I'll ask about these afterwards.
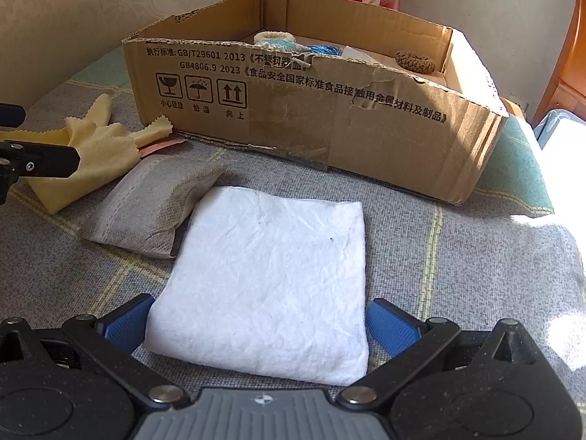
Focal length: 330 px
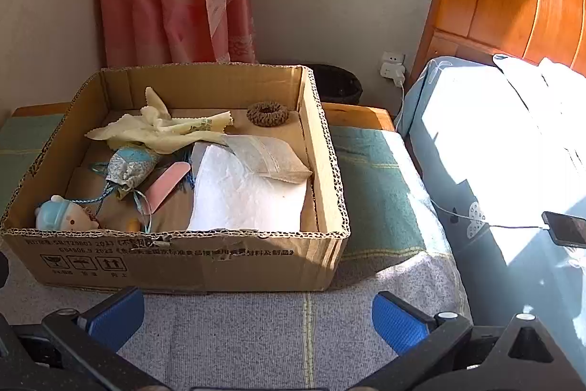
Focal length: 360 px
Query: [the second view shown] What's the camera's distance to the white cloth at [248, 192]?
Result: 30.2cm
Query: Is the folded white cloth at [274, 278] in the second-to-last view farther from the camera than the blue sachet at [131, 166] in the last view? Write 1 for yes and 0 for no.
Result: 0
